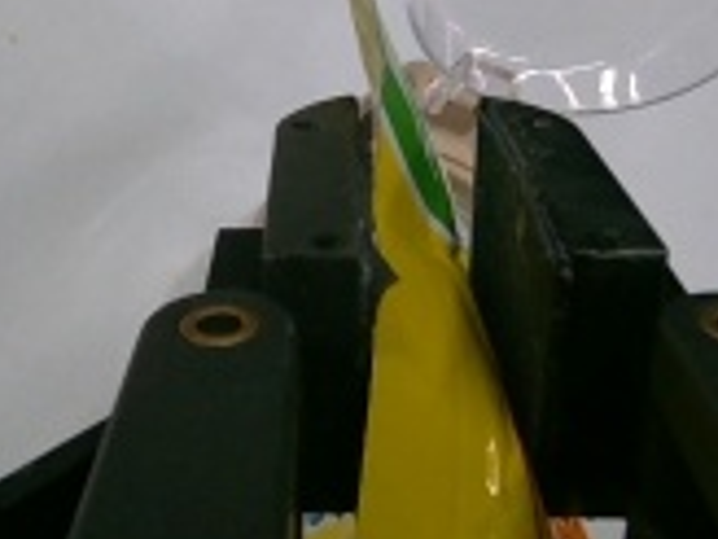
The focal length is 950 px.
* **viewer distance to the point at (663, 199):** 390 mm
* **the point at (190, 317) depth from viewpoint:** 75 mm
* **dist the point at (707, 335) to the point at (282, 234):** 36 mm
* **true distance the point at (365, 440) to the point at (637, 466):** 23 mm
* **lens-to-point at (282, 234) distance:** 84 mm
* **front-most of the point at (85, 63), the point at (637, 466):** the point at (637, 466)
